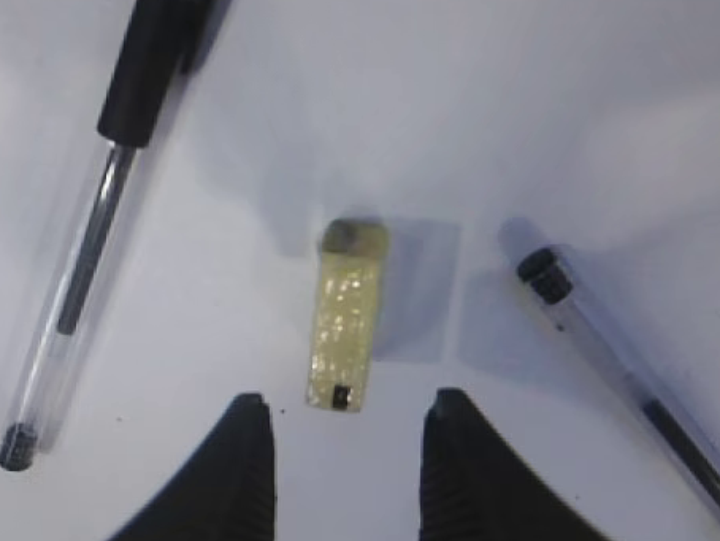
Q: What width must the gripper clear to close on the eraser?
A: 1.2 cm
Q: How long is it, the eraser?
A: 3.7 cm
